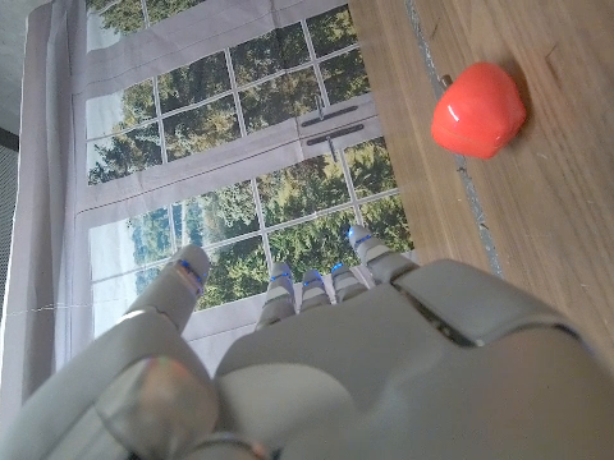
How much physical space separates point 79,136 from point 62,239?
0.25 meters

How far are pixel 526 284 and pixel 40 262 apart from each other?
0.86 m

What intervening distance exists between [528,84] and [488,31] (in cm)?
6.0

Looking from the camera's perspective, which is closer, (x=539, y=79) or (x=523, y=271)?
(x=539, y=79)

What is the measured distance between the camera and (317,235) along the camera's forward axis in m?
0.58

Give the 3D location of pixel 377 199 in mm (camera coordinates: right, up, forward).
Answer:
(142, 55, 581)

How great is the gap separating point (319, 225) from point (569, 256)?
1.374 feet

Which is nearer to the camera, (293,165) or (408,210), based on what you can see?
(408,210)

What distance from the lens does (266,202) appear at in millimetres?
607

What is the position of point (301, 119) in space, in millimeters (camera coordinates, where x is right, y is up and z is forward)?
(-14, 224, 638)

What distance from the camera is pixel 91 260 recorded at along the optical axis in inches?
24.58

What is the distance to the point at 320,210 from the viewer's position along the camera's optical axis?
0.59 meters

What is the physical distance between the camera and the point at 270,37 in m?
0.70

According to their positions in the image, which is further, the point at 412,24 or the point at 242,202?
the point at 242,202

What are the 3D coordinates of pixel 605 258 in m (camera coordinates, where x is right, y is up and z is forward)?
(0.173, -0.016, 0.169)

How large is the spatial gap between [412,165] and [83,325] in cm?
70.7

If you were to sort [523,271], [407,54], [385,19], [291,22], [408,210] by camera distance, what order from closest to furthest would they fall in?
[523,271]
[407,54]
[385,19]
[408,210]
[291,22]

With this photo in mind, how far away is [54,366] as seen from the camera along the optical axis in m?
0.58

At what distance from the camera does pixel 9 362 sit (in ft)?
1.84

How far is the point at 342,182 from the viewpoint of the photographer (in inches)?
23.53

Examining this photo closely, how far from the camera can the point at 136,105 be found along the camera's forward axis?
28.09 inches

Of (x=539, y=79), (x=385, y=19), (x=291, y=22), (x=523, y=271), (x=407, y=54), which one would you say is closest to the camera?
(x=539, y=79)

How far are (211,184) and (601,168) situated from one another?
0.60 metres
